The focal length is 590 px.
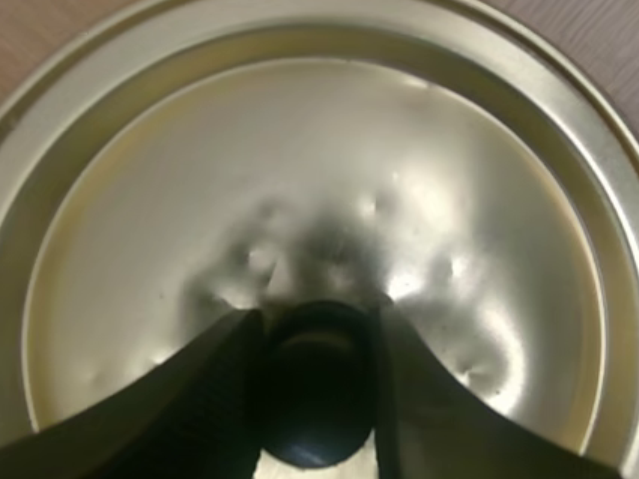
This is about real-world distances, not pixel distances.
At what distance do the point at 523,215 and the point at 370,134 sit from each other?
4.3cm

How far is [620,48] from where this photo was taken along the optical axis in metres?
0.223

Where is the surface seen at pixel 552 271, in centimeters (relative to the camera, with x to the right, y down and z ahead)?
(5.8, 0.8, 14.2)

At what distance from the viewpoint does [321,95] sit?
141 mm

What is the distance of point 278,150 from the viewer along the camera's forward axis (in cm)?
14.4

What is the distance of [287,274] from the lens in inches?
5.76

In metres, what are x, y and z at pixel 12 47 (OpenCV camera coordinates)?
(-0.122, -0.077, 0.243)

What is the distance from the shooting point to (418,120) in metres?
0.141

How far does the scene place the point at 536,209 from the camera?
0.462 feet

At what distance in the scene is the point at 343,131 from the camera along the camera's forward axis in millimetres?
142

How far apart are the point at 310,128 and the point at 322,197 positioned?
0.017 meters

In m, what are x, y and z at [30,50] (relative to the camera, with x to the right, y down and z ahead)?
(-0.115, -0.076, 0.243)

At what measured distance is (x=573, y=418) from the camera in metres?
0.144

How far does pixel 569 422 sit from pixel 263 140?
0.342 feet

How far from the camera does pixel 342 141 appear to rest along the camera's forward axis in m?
0.142

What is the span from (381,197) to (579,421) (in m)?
0.076
